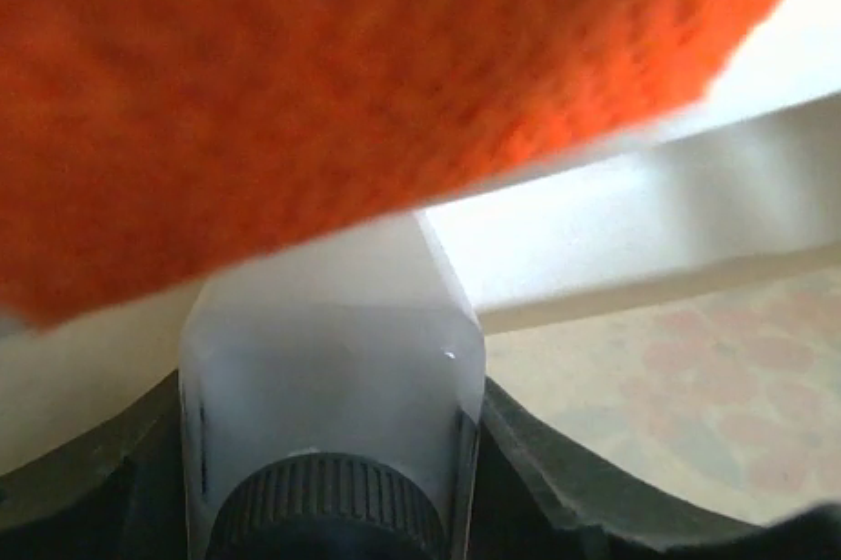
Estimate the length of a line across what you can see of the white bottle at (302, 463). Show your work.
Real size ≈ 4.6 cm
Edge pixels: (187, 469), (474, 455)
Apparent size = sqrt((474 - 187)^2 + (469 - 455)^2) = 287 px
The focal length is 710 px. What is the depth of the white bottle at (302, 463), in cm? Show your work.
Distance = focal length * real size / apparent size = 710 * 4.6 / 287 = 11.4 cm
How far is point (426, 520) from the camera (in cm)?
10.2
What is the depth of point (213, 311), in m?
0.109
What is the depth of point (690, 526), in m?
0.067
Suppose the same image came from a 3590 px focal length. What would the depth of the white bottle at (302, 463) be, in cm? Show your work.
Distance = focal length * real size / apparent size = 3590 * 4.6 / 287 = 57.5 cm
